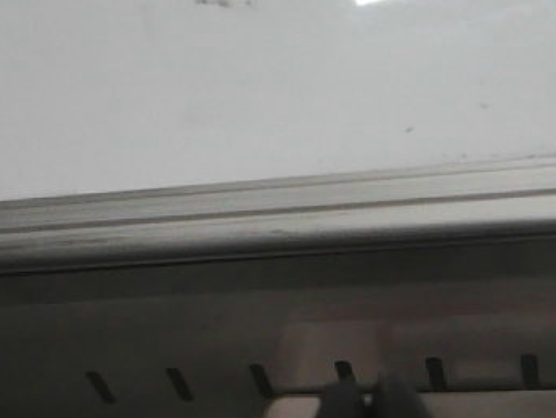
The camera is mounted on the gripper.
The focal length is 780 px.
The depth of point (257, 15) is 245 millimetres.
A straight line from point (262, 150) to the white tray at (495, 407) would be 172 millimetres long.
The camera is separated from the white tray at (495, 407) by 334 millimetres.
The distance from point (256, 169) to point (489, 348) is 144 millimetres.
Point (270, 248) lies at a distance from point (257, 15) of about 72 millimetres.
